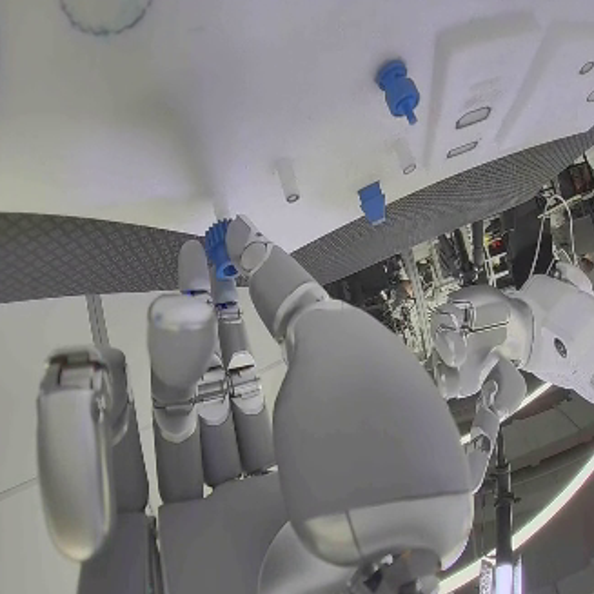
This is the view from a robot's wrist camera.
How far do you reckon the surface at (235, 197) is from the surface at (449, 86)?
5.2 in

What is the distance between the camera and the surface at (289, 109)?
3.9 in

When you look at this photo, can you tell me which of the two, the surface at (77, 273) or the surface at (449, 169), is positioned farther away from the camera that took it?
The surface at (449, 169)

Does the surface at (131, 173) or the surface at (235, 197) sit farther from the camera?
The surface at (235, 197)

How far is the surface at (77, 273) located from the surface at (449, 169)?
13.0 in

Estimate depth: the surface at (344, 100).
4.0 in

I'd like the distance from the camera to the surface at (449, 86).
3.7 in

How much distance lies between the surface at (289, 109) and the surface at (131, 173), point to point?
3.0 in

